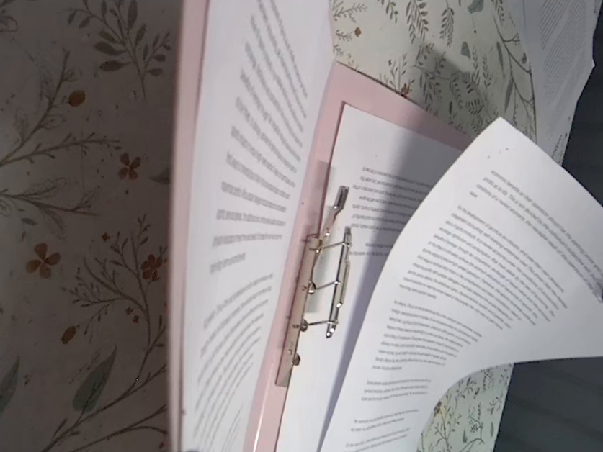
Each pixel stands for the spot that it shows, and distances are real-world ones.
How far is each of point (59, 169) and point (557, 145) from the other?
711mm

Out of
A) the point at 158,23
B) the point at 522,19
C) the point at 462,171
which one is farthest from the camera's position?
the point at 522,19

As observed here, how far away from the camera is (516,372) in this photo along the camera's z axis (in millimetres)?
866

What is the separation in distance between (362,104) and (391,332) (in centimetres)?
18.0

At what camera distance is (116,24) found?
0.621 feet

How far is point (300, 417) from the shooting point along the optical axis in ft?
1.181

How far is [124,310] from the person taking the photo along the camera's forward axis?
0.222 m

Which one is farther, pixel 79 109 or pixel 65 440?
pixel 65 440

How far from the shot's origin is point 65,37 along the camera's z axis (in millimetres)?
172

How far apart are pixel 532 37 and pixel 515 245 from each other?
0.973ft

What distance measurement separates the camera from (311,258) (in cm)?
32.5

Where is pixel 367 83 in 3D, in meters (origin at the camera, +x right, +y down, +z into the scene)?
(0.040, -0.090, 0.347)

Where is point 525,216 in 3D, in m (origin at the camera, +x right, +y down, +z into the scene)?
(0.142, -0.007, 0.378)

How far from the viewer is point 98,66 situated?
0.186 metres

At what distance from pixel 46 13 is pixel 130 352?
0.150 meters

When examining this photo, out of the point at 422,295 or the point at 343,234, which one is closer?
the point at 343,234

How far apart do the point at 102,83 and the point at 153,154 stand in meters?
0.041

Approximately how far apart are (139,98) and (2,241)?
8.3 cm

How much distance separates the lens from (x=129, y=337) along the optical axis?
0.227 meters

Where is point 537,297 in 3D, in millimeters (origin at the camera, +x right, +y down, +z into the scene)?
(169, 50, 433)

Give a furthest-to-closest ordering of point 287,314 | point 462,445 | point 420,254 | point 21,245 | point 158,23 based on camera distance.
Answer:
point 462,445 → point 420,254 → point 287,314 → point 158,23 → point 21,245

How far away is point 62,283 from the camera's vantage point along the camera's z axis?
19.2 cm

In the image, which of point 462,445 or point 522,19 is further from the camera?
point 462,445
